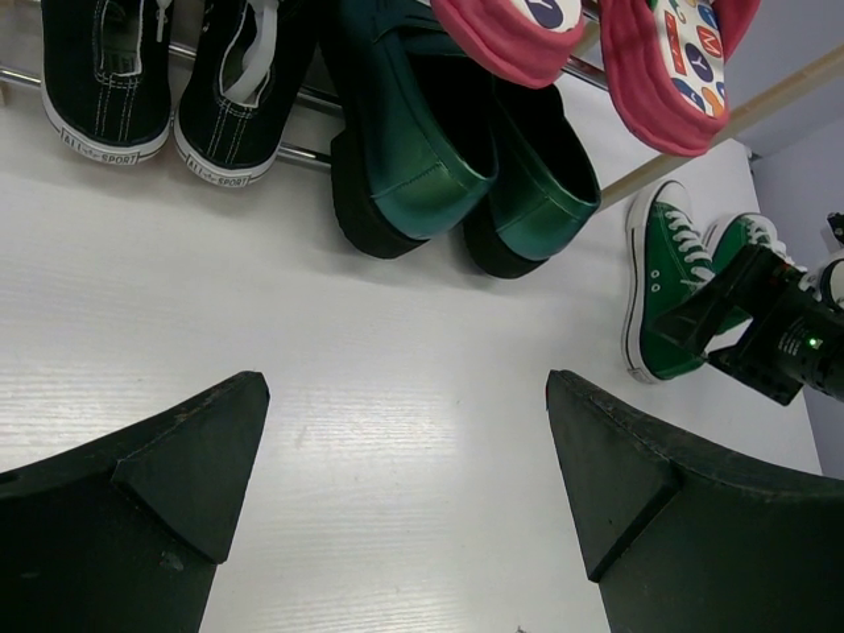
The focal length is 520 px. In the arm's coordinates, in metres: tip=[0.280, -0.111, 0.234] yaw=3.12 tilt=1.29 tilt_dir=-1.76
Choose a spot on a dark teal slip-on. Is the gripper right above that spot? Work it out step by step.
Dark teal slip-on: at (414, 164)
Where the gripper would land: (245, 457)
Offset right in the picture ~ 0.059 m
Offset up in the picture ~ 0.169 m
Picture right, in the arm's axes = (cos(yaw), sin(yaw)) = (cos(3.12), sin(3.12)) = (-1.000, 0.022)
Picture up, in the arm's axes = (-sin(yaw), cos(yaw)) = (-0.022, -1.000)
Move = offset right * picture right + offset up * picture up = 0.059 * (-1.000, 0.022) + 0.169 * (-0.022, -1.000) = (-0.063, -0.168) m
New position = tip + move = (0.280, -0.111) + (-0.063, -0.168) = (0.217, -0.279) m
Length of the move = sqrt((-0.063)**2 + (-0.168)**2) = 0.179 m
Lined up (within 0.02 m)? 0.179 >= 0.02, so no
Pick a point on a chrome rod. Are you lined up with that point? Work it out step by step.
Chrome rod: at (30, 78)
Where the gripper would land: (245, 457)
Offset right in the picture ~ -0.161 m
Offset up in the picture ~ 0.222 m
Picture right, in the arm's axes = (cos(yaw), sin(yaw)) = (cos(3.12), sin(3.12)) = (-1.000, 0.022)
Picture up, in the arm's axes = (-sin(yaw), cos(yaw)) = (-0.022, -1.000)
Move = offset right * picture right + offset up * picture up = -0.161 * (-1.000, 0.022) + 0.222 * (-0.022, -1.000) = (0.156, -0.226) m
New position = tip + move = (0.280, -0.111) + (0.156, -0.226) = (0.436, -0.337) m
Length of the move = sqrt(0.156**2 + (-0.226)**2) = 0.275 m
Lined up (within 0.02 m)? 0.275 >= 0.02, so no
